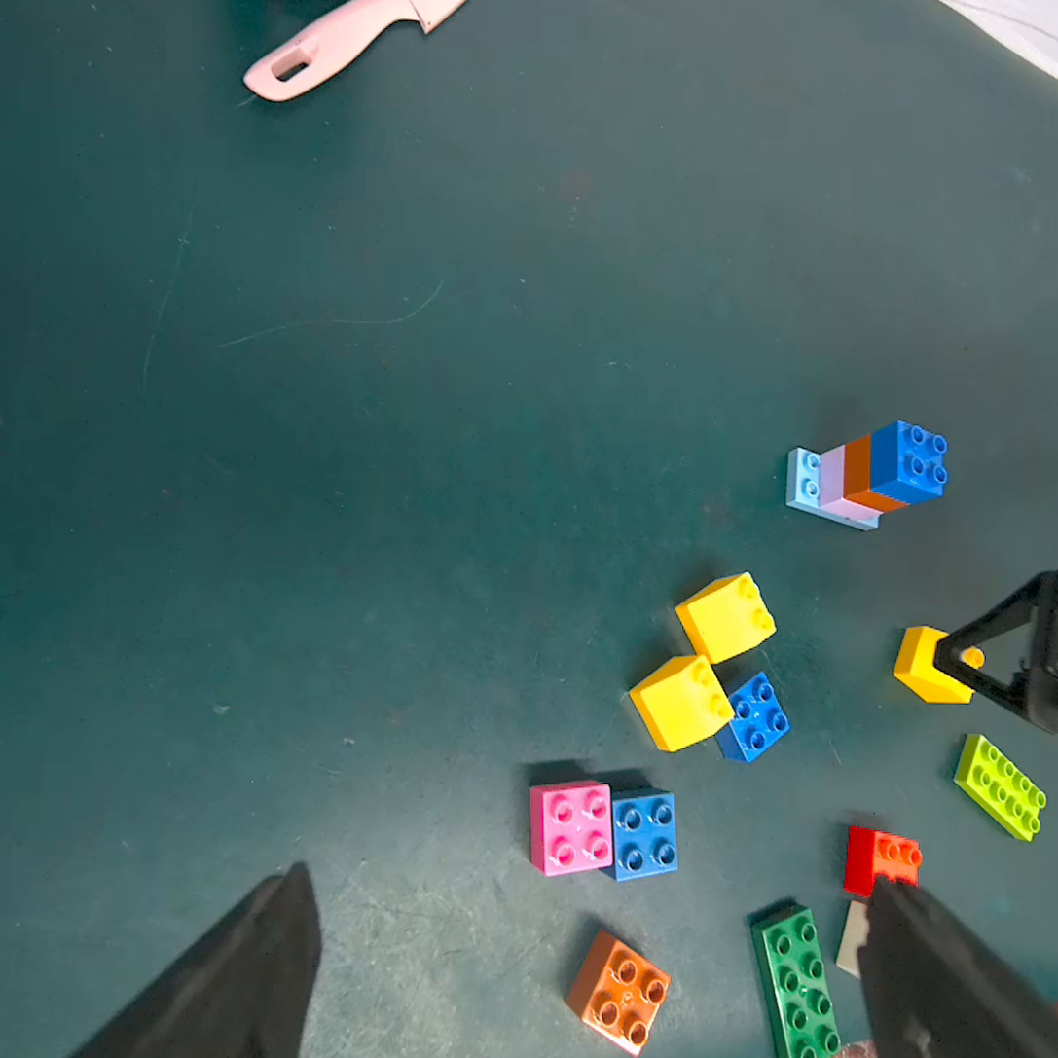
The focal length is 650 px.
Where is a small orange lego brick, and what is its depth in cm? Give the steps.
Location: (618, 991)
Opposite edges: (581, 968), (654, 1016)
Apparent span = √((654 - 581)² + (1016 - 968)²) = 87 px
True span ≈ 3.8 cm
Depth = focal length · true span / apparent span = 650 · 3.8 / 87 = 28.4 cm
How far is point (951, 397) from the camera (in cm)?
44.4
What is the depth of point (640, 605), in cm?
32.4
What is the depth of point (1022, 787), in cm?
39.8
